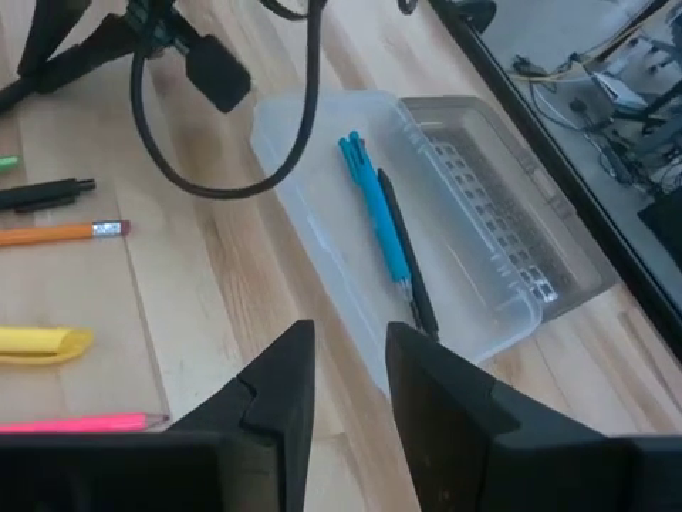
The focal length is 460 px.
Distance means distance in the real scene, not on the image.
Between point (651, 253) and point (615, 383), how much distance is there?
243.0 cm

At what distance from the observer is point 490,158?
0.47 m

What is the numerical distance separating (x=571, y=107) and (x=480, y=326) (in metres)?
3.10

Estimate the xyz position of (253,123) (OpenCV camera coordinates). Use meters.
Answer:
(-0.061, -0.092, 0.317)

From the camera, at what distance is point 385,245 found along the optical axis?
0.33 meters

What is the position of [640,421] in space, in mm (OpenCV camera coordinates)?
(234, 130, 377)

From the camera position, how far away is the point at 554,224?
44.0cm

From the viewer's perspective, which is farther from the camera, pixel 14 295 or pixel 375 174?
pixel 375 174

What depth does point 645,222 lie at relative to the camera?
8.473 feet

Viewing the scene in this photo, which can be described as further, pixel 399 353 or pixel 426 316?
pixel 426 316

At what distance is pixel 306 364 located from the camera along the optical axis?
8.3 cm

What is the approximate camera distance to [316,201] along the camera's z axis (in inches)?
13.18

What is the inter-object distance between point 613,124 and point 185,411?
3.40 m

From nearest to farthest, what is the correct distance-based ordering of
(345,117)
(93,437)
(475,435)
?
(93,437), (475,435), (345,117)

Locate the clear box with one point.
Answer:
[321, 201]

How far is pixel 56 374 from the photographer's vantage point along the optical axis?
0.20 metres

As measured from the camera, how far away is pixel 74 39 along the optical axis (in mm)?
309

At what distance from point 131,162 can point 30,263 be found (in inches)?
3.49
